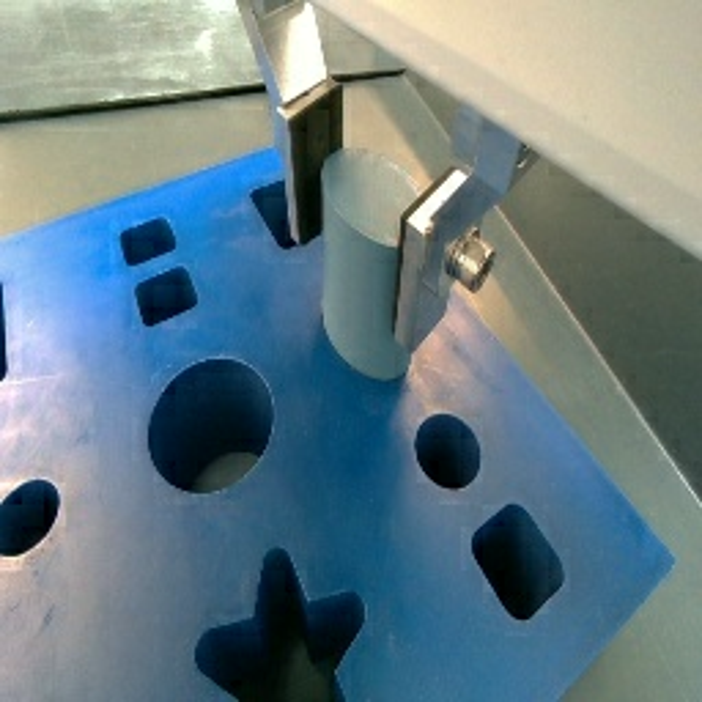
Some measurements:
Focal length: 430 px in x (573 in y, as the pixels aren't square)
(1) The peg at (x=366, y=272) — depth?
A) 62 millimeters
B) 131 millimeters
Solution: B
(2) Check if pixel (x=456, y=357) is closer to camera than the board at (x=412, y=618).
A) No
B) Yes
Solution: A
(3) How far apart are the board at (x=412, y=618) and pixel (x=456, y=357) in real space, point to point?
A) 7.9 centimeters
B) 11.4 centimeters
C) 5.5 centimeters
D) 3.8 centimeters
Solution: A
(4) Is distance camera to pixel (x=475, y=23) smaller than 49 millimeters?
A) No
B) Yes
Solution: A
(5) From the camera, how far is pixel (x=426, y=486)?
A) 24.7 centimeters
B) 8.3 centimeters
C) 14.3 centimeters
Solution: C
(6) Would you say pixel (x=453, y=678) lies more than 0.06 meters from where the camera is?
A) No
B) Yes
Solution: B
